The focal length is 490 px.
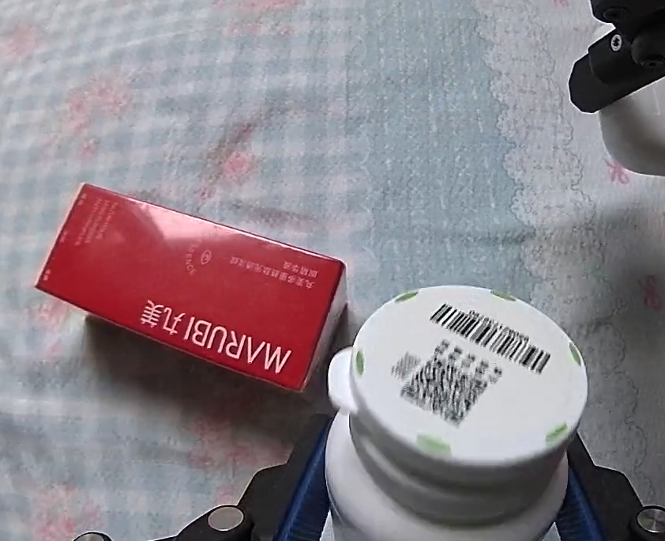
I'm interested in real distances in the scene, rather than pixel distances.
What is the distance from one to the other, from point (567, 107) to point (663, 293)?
100mm

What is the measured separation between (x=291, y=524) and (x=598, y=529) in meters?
0.05

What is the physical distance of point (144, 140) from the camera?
209 millimetres

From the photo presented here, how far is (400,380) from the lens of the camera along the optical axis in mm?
71

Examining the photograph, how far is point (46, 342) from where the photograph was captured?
18.0 centimetres

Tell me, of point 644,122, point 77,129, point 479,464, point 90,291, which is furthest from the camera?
point 77,129

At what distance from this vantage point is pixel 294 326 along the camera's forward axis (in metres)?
0.14

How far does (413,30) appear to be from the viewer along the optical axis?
0.23 meters

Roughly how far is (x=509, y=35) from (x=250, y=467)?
0.772 feet

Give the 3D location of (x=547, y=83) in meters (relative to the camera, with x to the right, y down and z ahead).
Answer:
(0.102, -0.095, 0.212)

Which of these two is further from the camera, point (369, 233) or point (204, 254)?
point (369, 233)

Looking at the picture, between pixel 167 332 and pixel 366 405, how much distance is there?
9.2 centimetres

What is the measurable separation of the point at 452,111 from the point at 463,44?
4.6 cm

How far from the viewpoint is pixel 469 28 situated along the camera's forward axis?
22.5 cm

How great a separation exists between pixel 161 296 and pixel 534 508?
0.12 meters

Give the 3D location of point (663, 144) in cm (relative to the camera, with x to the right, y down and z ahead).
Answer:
(9.9, -4.2, 12.1)

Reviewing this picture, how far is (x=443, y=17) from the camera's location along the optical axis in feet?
0.75

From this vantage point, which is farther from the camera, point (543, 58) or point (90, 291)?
point (543, 58)

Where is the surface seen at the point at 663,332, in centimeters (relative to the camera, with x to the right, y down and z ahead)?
(13.8, 2.5, 16.9)

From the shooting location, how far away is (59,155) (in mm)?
210

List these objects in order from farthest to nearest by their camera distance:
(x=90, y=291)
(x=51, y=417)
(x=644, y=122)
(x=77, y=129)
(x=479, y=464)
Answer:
(x=77, y=129) > (x=51, y=417) > (x=90, y=291) > (x=644, y=122) > (x=479, y=464)

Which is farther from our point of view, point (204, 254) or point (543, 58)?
point (543, 58)

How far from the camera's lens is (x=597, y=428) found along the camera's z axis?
0.16 m
